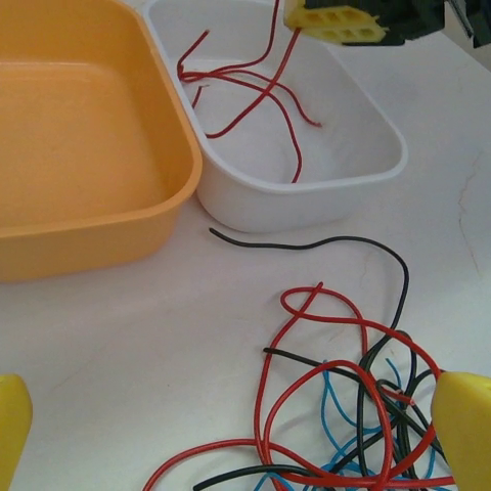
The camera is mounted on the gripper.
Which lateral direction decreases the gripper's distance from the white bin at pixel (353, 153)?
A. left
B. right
B
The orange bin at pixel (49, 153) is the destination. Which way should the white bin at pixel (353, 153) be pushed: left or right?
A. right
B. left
B
